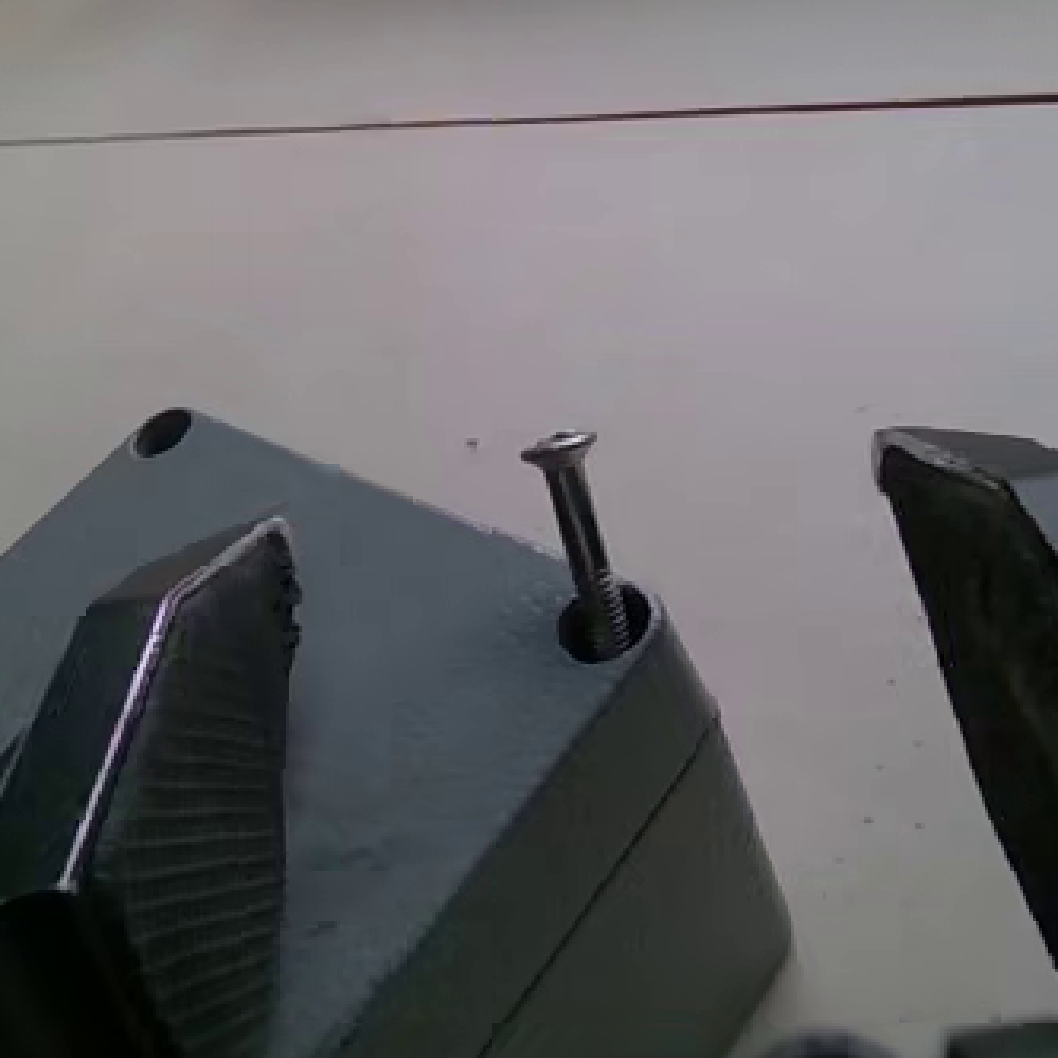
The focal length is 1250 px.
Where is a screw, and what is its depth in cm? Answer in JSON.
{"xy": [560, 455], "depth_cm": 10.0}
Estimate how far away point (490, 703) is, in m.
0.100
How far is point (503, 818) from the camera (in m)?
0.092
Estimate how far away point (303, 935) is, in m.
0.089
